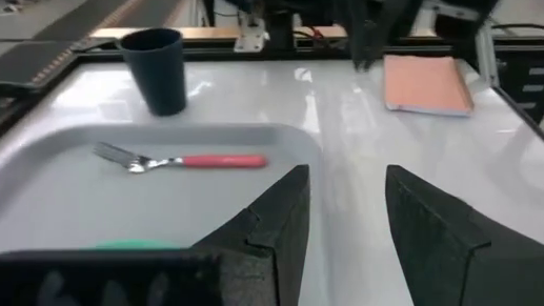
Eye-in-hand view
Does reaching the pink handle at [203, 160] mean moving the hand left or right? Left
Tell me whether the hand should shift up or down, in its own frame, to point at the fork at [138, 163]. Down
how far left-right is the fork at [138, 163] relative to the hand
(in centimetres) Left 22.6cm
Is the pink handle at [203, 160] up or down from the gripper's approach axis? Down
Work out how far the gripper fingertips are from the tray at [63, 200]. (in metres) Roughly 0.382m
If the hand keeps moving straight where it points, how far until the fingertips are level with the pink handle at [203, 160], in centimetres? Roughly 27.3cm
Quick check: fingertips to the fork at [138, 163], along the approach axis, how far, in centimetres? Roughly 26.6cm
